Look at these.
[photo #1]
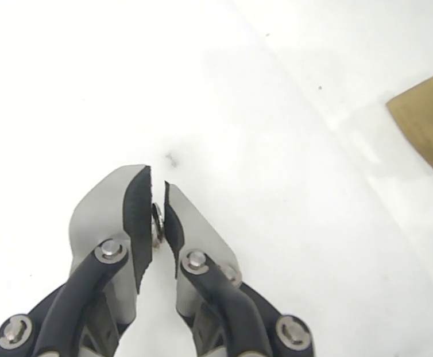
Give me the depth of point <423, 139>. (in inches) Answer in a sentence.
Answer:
The z-distance from the camera to point <423, 139> is 5.9 in.
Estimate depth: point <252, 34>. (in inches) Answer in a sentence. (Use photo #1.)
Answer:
The distance between the lens and point <252, 34> is 6.4 in.
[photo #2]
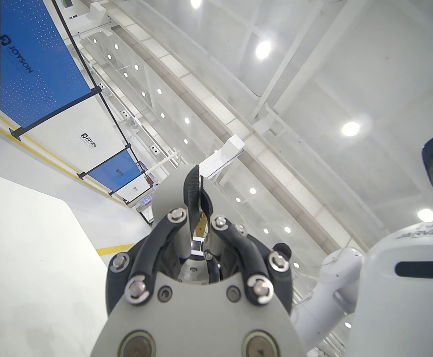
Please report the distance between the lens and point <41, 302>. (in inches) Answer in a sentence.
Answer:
Measured from the camera, point <41, 302> is 10.1 in away.
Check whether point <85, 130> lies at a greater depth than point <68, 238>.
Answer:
Yes
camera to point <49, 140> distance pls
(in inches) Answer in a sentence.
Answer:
Point <49, 140> lies at roughly 83.7 in from the camera.
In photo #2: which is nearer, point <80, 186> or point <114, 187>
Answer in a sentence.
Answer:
Out of point <80, 186> and point <114, 187>, closest to the camera is point <80, 186>.
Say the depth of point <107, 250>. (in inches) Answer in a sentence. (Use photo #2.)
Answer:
The depth of point <107, 250> is 83.2 in.
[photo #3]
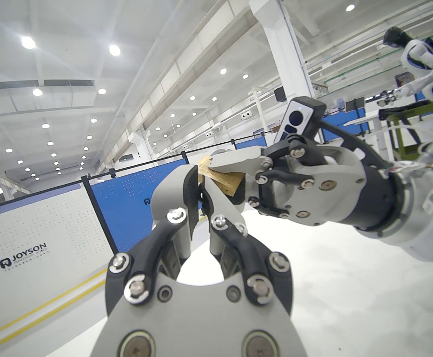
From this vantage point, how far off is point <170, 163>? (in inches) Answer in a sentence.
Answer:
The camera sees point <170, 163> at a depth of 101.1 in.
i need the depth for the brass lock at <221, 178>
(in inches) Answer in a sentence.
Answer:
The depth at the brass lock at <221, 178> is 6.2 in.
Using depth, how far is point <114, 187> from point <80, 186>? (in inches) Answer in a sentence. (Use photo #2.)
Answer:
The distance separating point <114, 187> and point <80, 186> is roughly 62.9 in.
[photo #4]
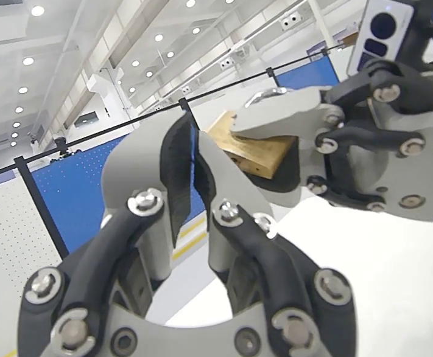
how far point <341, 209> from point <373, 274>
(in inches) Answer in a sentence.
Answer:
Point <373, 274> lies at a distance from point <341, 209> of about 8.7 in.
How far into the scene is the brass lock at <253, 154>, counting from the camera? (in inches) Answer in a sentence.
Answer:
Seen from the camera, the brass lock at <253, 154> lies at a depth of 6.4 in.
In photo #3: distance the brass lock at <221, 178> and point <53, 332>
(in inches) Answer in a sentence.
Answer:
From the brass lock at <221, 178> to point <53, 332> it is 77.3 in.
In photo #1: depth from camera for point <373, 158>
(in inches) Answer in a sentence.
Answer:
Point <373, 158> is at a depth of 6.3 in.
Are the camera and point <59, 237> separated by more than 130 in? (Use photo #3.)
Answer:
No
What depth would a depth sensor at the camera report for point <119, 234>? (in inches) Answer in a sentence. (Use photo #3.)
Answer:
The depth at point <119, 234> is 77.0 in.
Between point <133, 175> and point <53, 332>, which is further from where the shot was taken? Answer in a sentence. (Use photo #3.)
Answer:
Of the pair point <53, 332> and point <133, 175>, the one farther out is point <133, 175>.
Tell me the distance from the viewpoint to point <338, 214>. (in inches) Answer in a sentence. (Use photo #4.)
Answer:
Point <338, 214> sits 24.8 in from the camera.
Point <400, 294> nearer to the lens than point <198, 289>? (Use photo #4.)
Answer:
Yes
